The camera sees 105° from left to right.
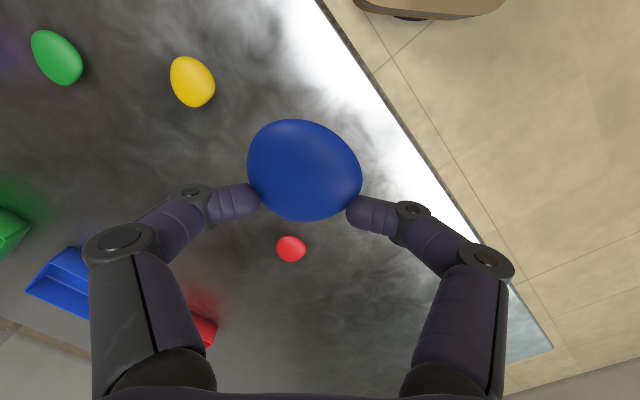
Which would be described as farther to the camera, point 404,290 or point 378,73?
point 378,73

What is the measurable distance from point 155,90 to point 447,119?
3.959ft

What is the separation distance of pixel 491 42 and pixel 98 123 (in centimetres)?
132.7

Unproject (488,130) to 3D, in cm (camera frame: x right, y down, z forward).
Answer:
(81.8, -33.8, 120.3)

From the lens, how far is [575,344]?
7.210 ft

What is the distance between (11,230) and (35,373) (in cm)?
279.6

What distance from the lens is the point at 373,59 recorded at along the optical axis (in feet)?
3.428

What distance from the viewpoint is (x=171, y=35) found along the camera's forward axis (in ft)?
0.954

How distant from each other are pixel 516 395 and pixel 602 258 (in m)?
2.011

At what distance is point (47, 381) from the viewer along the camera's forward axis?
204.8 cm

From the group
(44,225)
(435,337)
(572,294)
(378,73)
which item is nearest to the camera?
(435,337)

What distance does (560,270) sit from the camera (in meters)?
1.710

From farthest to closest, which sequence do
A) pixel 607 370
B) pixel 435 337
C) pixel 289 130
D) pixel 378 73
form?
1. pixel 607 370
2. pixel 378 73
3. pixel 289 130
4. pixel 435 337

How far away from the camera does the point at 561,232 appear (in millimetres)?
1535

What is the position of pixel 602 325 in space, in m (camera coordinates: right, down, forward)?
(2.337, 1.038, 2.049)

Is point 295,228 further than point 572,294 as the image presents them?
No

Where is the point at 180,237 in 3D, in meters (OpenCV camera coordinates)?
(-0.052, 0.014, 0.092)

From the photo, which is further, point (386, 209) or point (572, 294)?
point (572, 294)

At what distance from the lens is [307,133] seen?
0.323 feet

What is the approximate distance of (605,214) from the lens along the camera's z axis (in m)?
1.466

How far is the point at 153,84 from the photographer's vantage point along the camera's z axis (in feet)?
1.044

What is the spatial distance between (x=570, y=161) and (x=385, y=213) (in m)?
1.748

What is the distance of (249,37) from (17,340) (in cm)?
328.1
